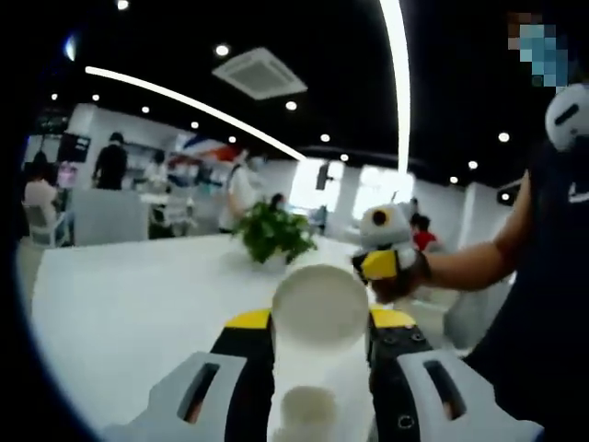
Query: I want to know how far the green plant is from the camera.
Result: approximately 77.5 centimeters
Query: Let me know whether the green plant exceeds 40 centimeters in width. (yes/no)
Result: no
